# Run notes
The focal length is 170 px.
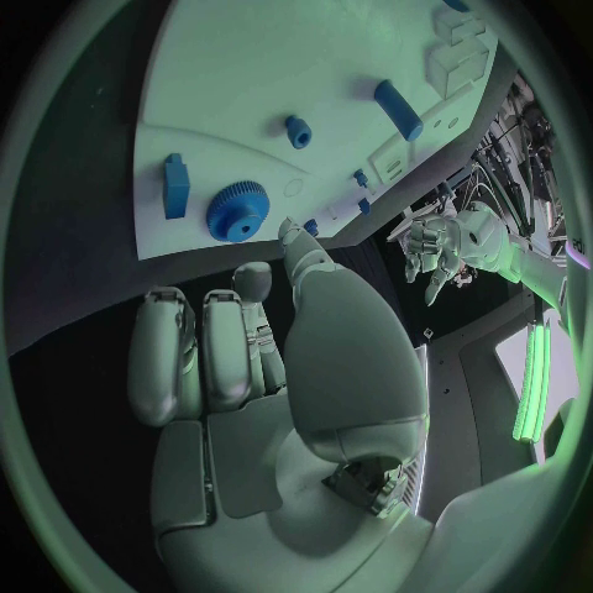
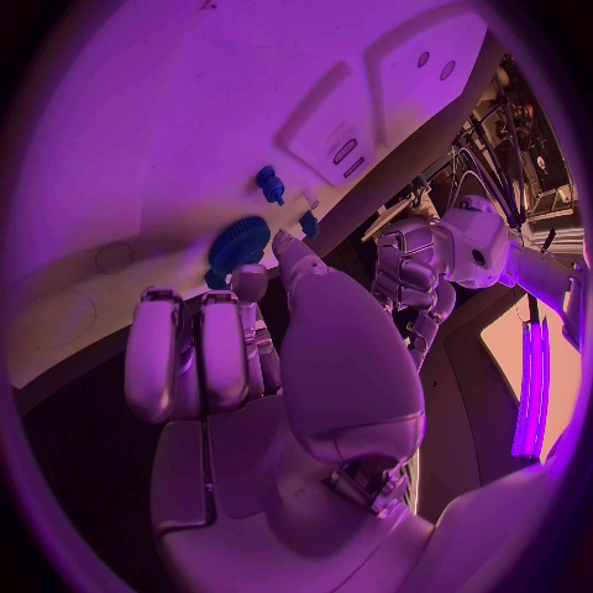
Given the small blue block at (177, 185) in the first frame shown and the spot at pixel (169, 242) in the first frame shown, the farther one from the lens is the spot at pixel (169, 242) in the first frame shown.
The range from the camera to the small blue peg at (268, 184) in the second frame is 95 millimetres.
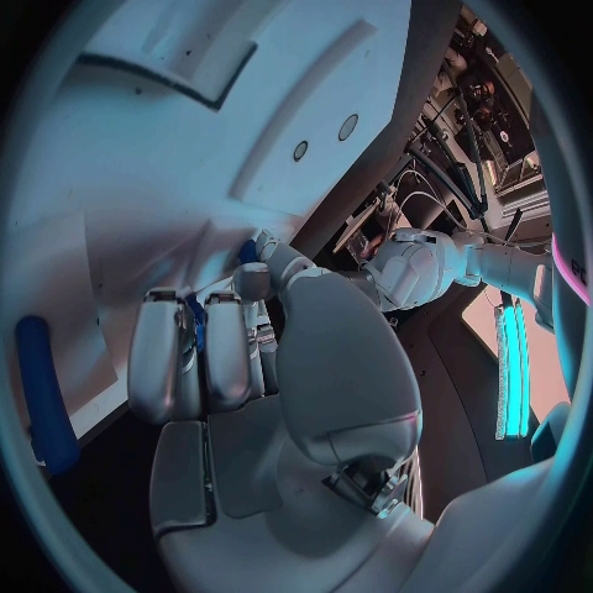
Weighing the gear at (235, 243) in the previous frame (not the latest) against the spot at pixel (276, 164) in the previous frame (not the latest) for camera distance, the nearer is the spot at pixel (276, 164) in the previous frame (not the latest).
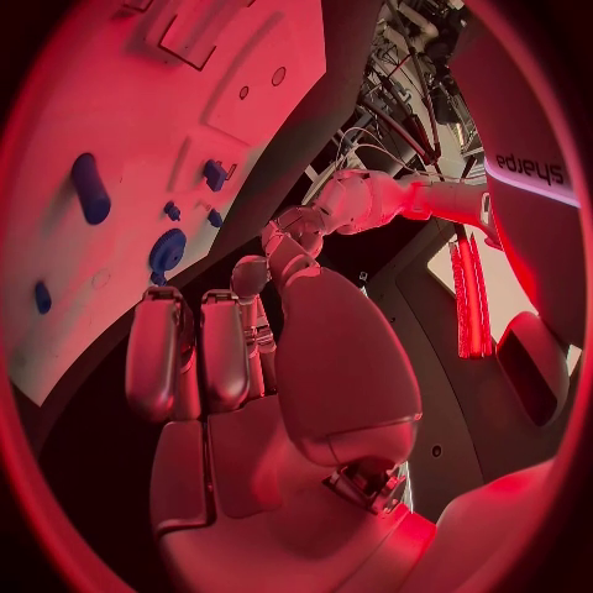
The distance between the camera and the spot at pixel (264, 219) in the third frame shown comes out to 131 millimetres.
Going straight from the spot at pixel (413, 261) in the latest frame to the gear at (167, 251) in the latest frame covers 3115 millimetres.
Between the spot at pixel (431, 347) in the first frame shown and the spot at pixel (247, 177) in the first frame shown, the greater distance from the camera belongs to the spot at pixel (431, 347) in the first frame shown.
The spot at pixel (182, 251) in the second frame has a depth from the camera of 103 millimetres.
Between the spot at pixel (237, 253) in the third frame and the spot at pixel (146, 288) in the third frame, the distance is 74 millimetres.
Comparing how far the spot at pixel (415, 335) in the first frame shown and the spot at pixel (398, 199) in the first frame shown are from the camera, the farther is the spot at pixel (415, 335) in the first frame shown.
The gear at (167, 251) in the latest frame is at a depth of 184 millimetres.
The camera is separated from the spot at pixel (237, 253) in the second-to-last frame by 132 millimetres.
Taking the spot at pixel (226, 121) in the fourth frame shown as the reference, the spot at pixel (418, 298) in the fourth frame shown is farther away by 1750 millimetres.
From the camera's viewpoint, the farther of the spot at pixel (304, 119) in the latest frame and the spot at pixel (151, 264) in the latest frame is the spot at pixel (304, 119) in the latest frame.
